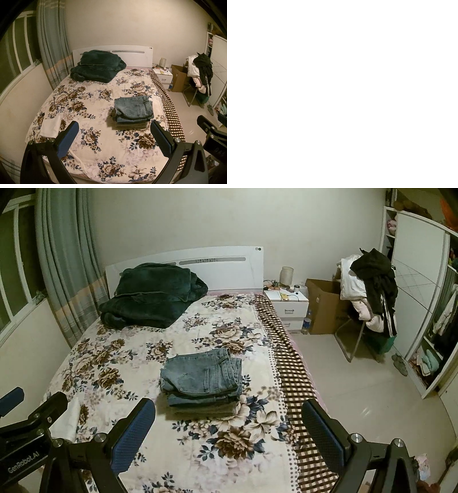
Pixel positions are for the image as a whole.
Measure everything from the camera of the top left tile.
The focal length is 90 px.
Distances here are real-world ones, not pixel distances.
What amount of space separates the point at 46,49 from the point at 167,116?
2.02 metres

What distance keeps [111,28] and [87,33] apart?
522 millimetres

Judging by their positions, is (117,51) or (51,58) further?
(117,51)

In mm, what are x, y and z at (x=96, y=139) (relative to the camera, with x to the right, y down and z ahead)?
(-154, 372, 660)

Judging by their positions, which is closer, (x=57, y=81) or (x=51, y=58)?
(x=51, y=58)

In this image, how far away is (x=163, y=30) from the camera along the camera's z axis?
126.1 cm

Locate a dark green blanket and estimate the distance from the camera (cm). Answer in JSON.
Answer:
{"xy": [98, 65], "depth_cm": 135.7}

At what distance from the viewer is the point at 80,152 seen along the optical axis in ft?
1.85

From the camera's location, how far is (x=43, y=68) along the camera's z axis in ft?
3.69

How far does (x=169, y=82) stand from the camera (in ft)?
5.69

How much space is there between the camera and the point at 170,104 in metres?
0.91

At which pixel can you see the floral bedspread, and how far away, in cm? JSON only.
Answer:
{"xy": [88, 99], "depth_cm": 103.5}

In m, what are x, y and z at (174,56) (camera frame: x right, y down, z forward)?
(1.503, -0.968, 1.630)

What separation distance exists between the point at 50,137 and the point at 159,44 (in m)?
2.41

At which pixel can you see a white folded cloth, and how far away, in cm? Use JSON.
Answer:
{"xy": [50, 127], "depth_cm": 67.0}

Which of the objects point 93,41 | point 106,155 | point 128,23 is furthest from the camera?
point 93,41

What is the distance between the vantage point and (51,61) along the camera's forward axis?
1.20 meters

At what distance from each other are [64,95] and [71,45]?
1317 mm

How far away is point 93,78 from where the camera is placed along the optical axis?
4.299 ft

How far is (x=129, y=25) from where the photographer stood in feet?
4.30
